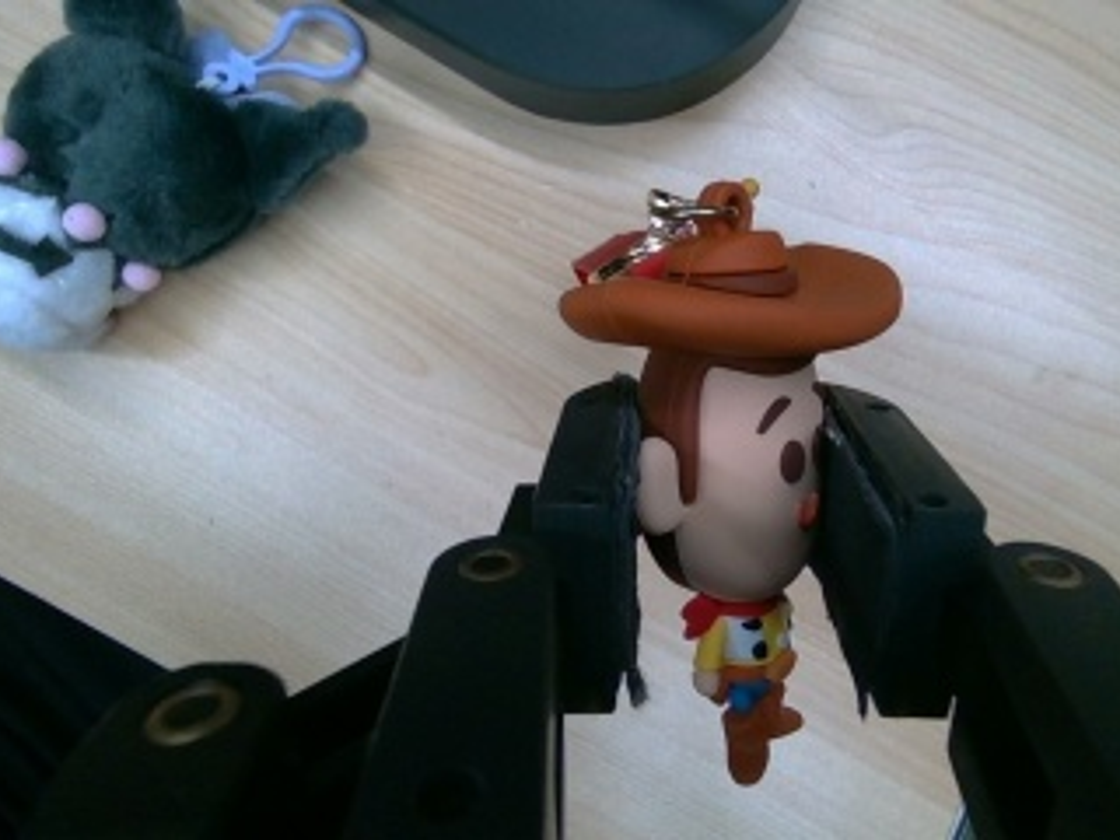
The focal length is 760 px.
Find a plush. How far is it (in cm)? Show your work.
Position in the image: (141, 166)
Opposite edges: (11, 345), (205, 84)
Span in the image = √((205 − 11)² + (345 − 84)²) = 325 px
True span ≈ 9.7 cm
Distance = focal length × true span / span in the image = 760 × 9.7 / 325 = 22.7 cm
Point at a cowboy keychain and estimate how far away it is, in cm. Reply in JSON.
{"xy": [705, 292], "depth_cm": 8.6}
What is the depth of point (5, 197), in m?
0.213
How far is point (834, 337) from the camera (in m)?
0.086
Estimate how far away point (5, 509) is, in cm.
26.1
